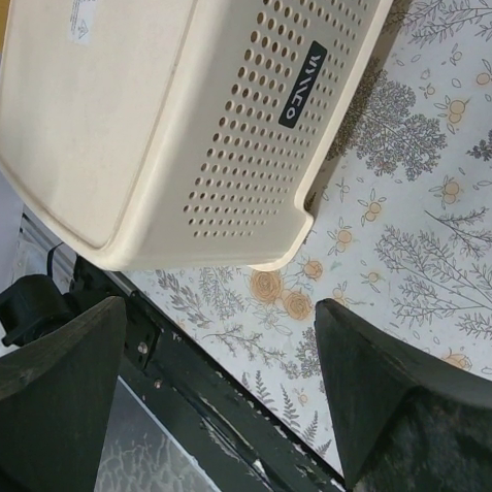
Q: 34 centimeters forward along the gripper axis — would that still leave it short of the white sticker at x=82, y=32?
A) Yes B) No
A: B
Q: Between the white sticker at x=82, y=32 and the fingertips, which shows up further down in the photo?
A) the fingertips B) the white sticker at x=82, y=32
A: A
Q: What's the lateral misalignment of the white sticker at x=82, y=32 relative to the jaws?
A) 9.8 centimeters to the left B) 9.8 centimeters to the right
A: A
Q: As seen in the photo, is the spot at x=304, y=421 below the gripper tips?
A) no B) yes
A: B
